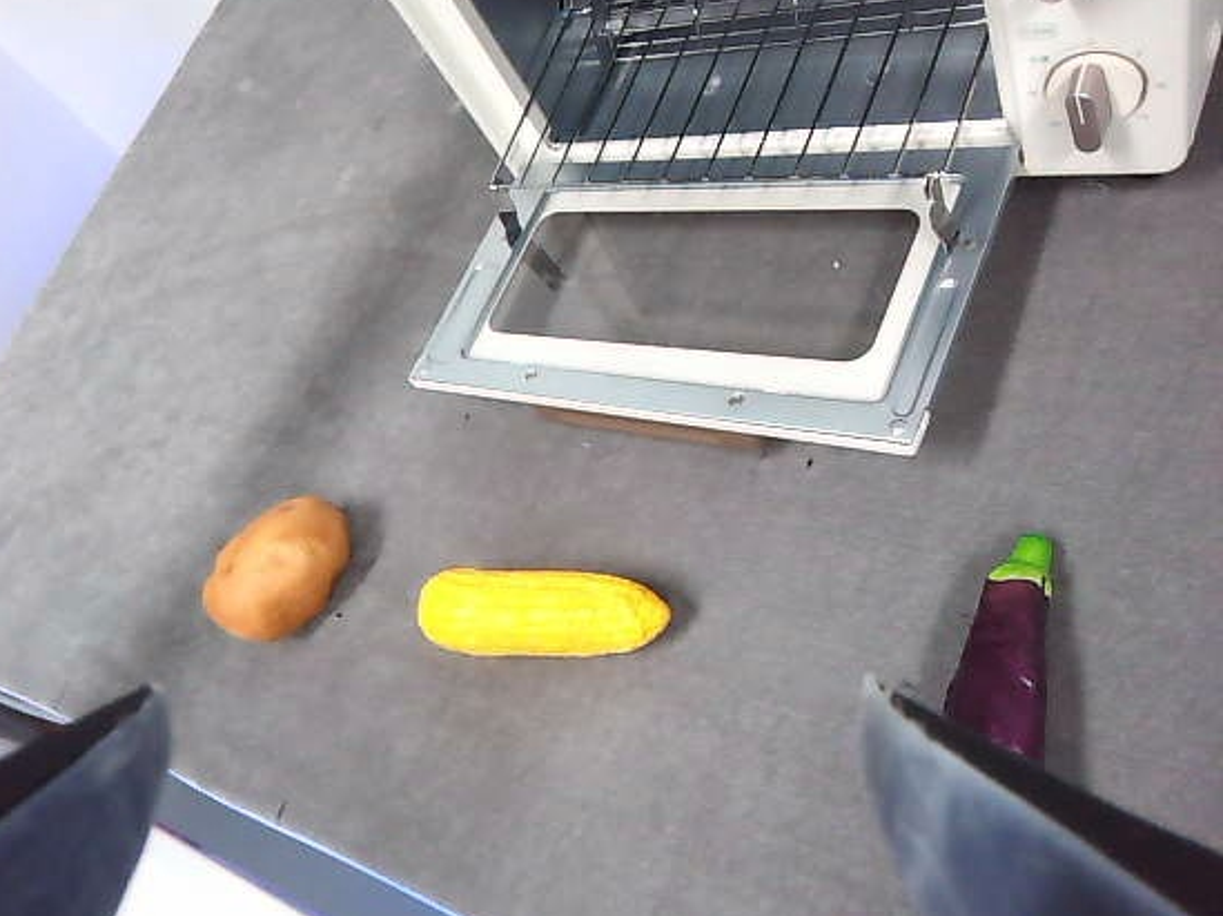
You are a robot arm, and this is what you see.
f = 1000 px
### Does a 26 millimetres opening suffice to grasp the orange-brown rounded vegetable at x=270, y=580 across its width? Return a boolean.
false

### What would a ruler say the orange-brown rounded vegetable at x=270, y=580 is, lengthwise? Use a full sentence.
End to end, the orange-brown rounded vegetable at x=270, y=580 spans about 90 millimetres.

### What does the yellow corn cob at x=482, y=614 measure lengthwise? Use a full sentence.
A ruler laid along the yellow corn cob at x=482, y=614 would read about 127 millimetres.

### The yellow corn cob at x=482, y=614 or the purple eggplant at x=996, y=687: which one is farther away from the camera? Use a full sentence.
Comparing the purple eggplant at x=996, y=687 and the yellow corn cob at x=482, y=614, the more distant object is the yellow corn cob.

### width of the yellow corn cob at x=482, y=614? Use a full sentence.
Measured across, the yellow corn cob at x=482, y=614 comes to 39 millimetres.

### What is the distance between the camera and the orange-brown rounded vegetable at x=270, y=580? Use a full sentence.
The orange-brown rounded vegetable at x=270, y=580 sits 554 millimetres from the camera.

